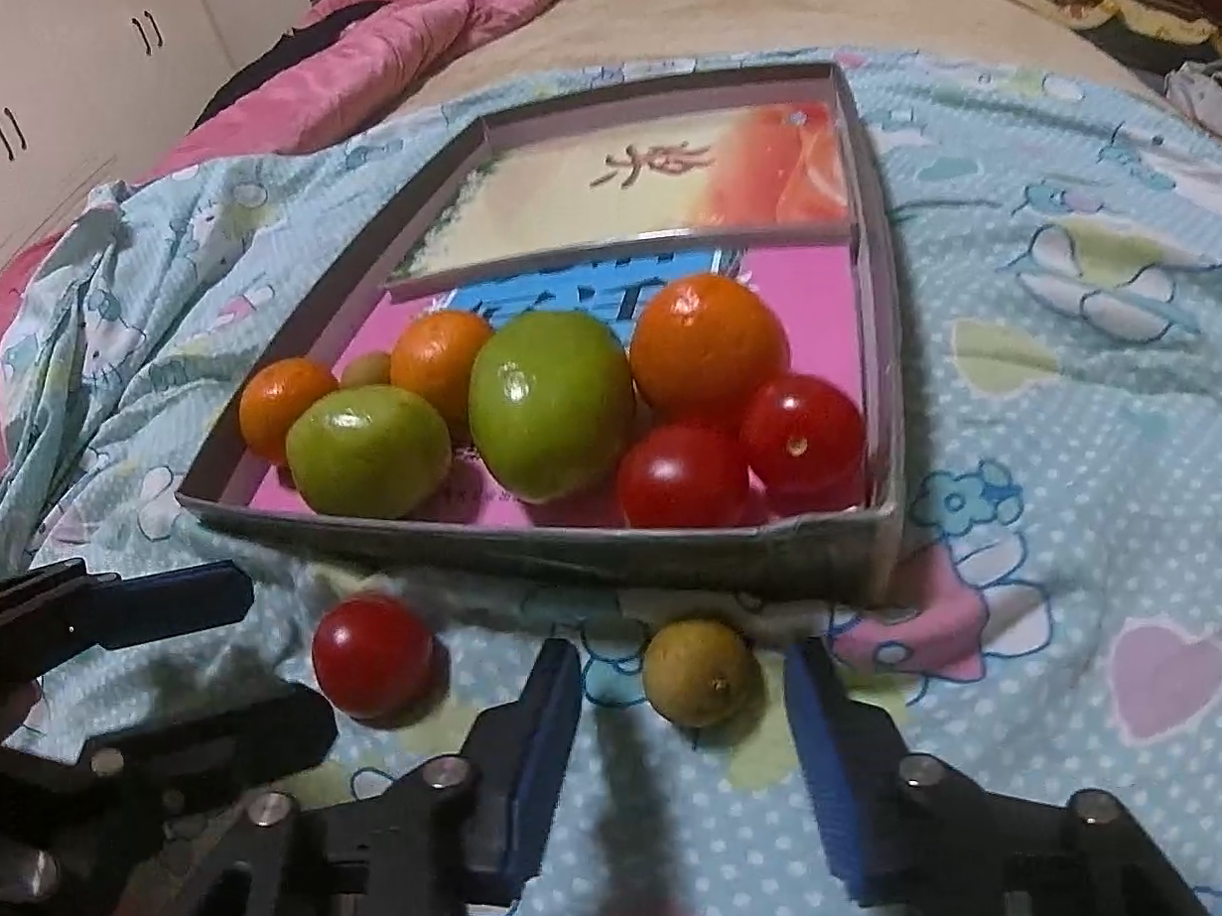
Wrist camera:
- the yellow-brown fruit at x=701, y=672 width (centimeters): 2.5
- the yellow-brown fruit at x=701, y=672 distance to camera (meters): 0.117
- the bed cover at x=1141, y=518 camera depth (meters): 0.123
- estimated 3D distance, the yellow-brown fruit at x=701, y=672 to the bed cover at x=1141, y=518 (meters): 0.116
